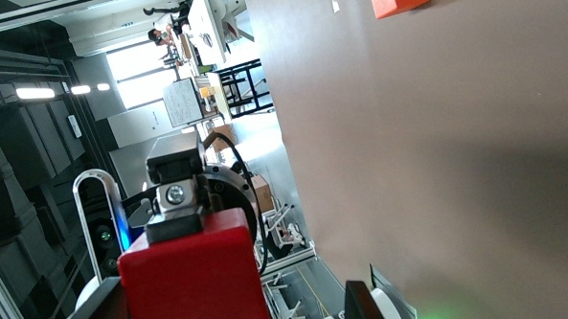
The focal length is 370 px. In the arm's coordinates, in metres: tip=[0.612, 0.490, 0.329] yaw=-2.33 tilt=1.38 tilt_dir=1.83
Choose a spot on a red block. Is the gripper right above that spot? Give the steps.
Red block: pixel (197, 290)
Going straight down, the gripper lands: right of the image
Offset right in the image ≈ -0.004 m
Offset up in the image ≈ 0.016 m
Image right, in the arm's axes = (cos(yaw), sin(yaw)) = (cos(-2.33), sin(-2.33)) = (-0.688, -0.725)
Image up, in the arm's axes = (-sin(yaw), cos(yaw)) = (0.725, -0.688)
Move = offset right × image right + offset up × image up = -0.004 × (-0.688, -0.725) + 0.016 × (0.725, -0.688) = (0.014, -0.008) m
Target = tip + move = (0.612, 0.490) + (0.014, -0.008) = (0.626, 0.482) m
Distance to move = √(0.014² + (-0.008)²) = 0.016 m
Lined up (within 0.02 m)? 0.016 < 0.02, so yes
